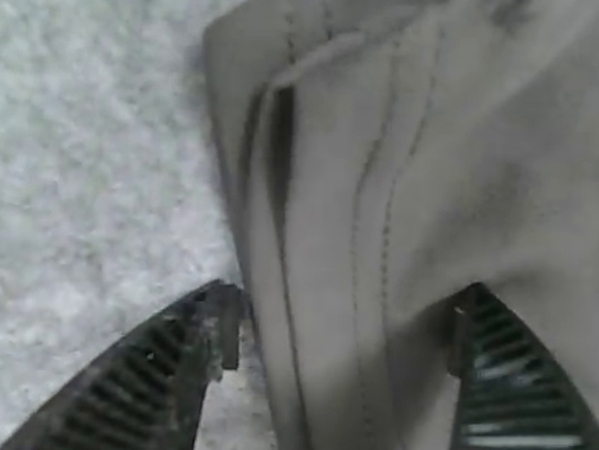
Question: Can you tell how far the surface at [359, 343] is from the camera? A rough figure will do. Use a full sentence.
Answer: From the viewpoint of this photo, the surface at [359, 343] is 5 inches away.

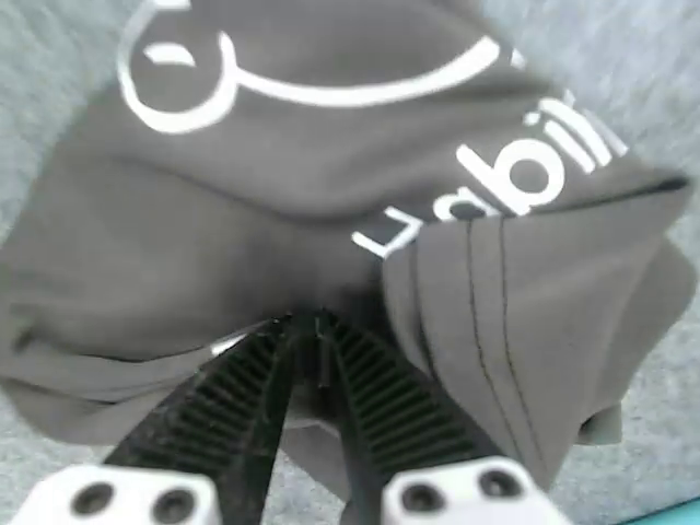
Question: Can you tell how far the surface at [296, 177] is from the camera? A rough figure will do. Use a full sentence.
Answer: From the viewpoint of this photo, the surface at [296, 177] is 5 inches away.

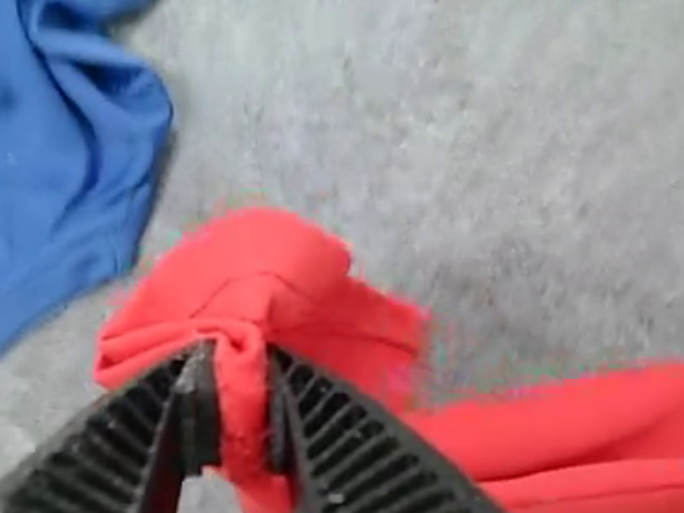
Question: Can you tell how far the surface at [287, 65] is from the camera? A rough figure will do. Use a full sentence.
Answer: From the viewpoint of this photo, the surface at [287, 65] is 13 inches away.

